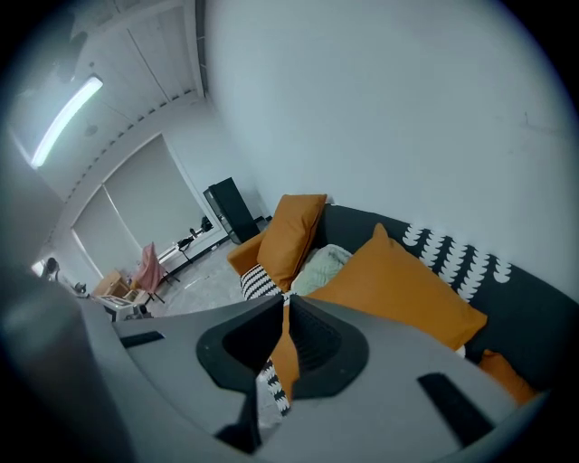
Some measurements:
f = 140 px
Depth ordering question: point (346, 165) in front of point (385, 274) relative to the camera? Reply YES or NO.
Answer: NO
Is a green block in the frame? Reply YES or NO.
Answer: NO
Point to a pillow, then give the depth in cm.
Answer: (399, 290), 23 centimeters
